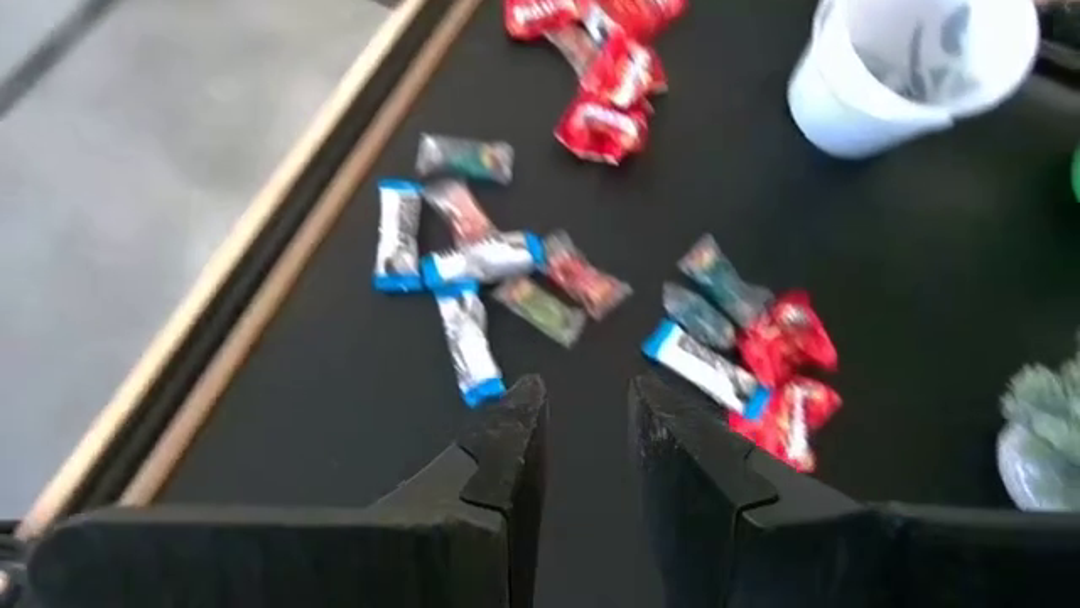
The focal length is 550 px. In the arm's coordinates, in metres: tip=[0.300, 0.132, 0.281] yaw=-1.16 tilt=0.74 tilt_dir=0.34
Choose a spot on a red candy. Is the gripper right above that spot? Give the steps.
Red candy: pixel (785, 340)
Where the gripper would land: (534, 496)
Offset right in the picture ≈ 0.191 m
Offset up in the picture ≈ 0.112 m
Picture right, in the arm's axes = (cos(yaw), sin(yaw)) = (cos(-1.16), sin(-1.16)) = (0.399, -0.917)
Picture up, in the arm's axes = (-sin(yaw), cos(yaw)) = (0.917, 0.399)
Move = offset right × picture right + offset up × picture up = 0.191 × (0.399, -0.917) + 0.112 × (0.917, 0.399) = (0.179, -0.130) m
Target = tip + move = (0.300, 0.132) + (0.179, -0.130) = (0.479, 0.002) m
Distance to move = √(0.179² + (-0.130)²) = 0.221 m
Lined up (within 0.02 m)? 0.221 ≥ 0.02, so no
